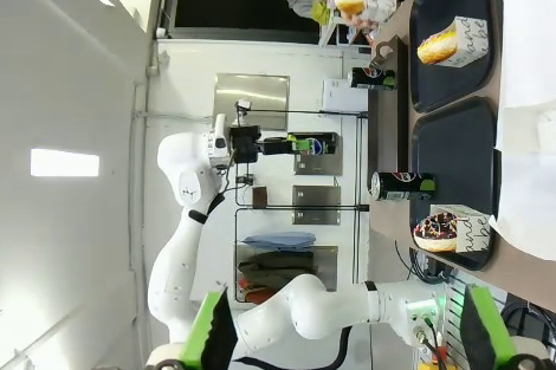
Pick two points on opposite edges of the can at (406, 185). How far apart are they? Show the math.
Actual span ≈ 12.5 cm
Endpoints: (370, 185), (435, 185)
Apparent span = 435 − 370 = 65 px
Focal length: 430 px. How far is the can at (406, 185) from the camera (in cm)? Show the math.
Depth = focal length × actual span ÷ apparent span = 430 × 12.5 ÷ 65 = 82.7 cm
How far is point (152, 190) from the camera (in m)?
4.186
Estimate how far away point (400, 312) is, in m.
1.069
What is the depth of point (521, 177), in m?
0.477
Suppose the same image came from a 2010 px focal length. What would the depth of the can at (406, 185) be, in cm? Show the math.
Depth = focal length × actual span ÷ apparent span = 2010 × 12.5 ÷ 65 = 386.5 cm
